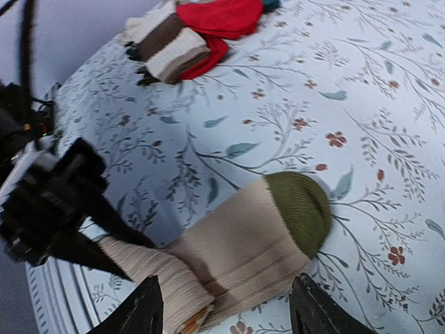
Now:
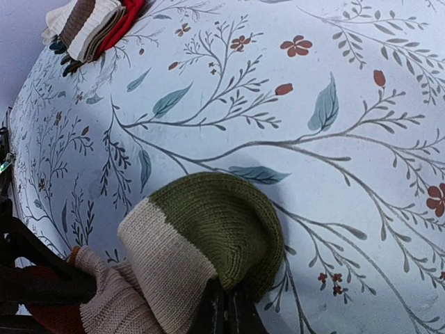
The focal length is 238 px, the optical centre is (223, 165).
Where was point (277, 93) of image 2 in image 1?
[316, 169]
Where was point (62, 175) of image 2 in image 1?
[125, 171]
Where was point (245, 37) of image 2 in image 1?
[304, 121]
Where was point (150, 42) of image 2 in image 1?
[229, 92]
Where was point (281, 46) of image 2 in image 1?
[327, 137]
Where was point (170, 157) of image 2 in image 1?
[235, 190]
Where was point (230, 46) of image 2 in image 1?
[292, 124]
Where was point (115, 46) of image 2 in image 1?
[193, 81]
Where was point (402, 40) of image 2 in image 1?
[403, 152]
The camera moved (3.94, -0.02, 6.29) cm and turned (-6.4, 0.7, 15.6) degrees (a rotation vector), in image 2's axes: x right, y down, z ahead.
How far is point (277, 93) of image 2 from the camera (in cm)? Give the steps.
In image 1: (316, 169)
Lens distortion: too large to triangulate
Depth ≈ 11.4 cm
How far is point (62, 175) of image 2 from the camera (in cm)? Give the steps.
In image 1: (125, 171)
Lens distortion: too large to triangulate
Depth ≈ 18.7 cm
